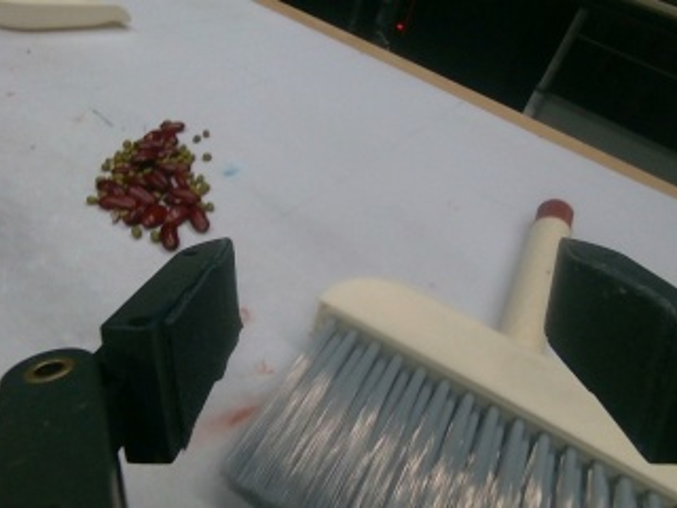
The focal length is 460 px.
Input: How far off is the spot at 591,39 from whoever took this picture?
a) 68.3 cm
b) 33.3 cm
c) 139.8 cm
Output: c
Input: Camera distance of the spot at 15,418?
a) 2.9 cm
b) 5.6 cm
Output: b
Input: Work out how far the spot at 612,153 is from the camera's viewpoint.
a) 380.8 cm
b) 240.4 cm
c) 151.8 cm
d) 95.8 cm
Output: c
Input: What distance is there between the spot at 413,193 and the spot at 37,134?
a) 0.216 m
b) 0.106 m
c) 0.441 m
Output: a
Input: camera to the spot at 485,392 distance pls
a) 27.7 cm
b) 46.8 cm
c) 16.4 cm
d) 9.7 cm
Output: c
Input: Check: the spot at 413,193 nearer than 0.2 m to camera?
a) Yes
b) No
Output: b
